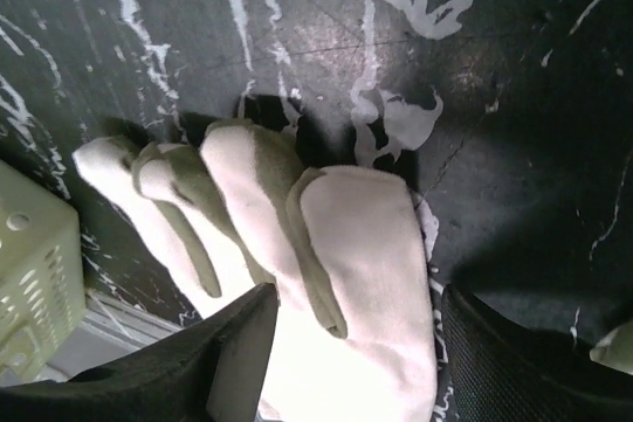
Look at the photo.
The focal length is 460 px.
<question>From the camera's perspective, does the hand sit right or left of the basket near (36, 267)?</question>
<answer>right</answer>
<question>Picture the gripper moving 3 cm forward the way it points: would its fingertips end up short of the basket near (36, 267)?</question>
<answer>yes</answer>
